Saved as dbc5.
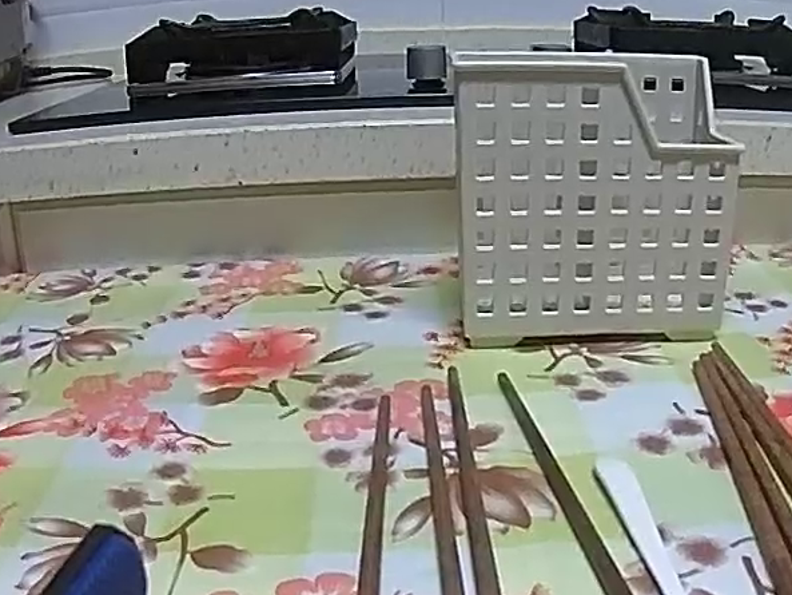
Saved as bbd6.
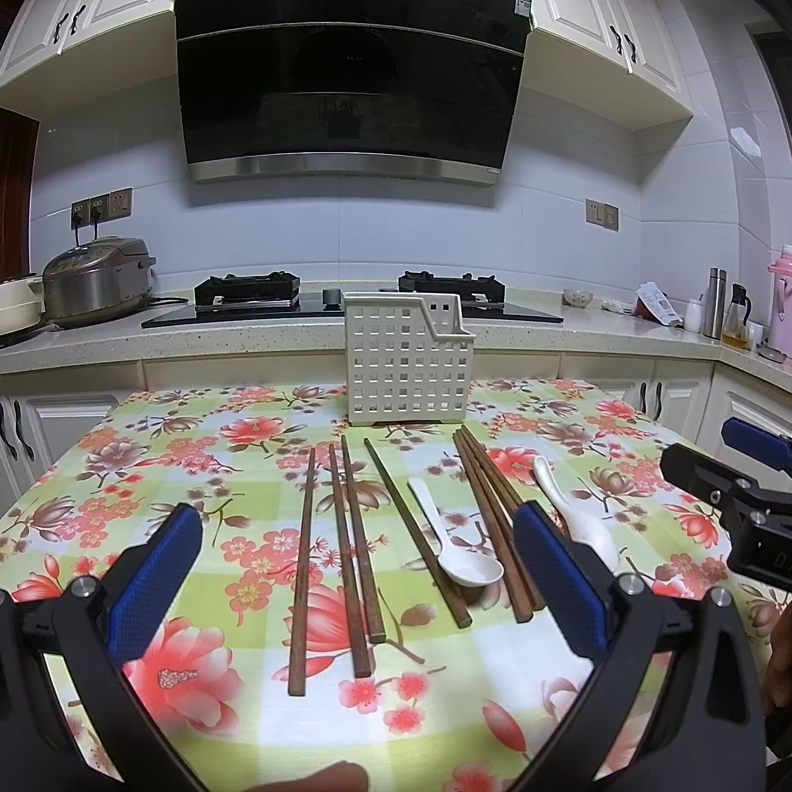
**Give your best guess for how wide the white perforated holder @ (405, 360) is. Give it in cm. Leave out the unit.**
14.5

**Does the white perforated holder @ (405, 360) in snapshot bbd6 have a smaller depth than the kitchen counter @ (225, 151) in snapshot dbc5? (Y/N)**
Y

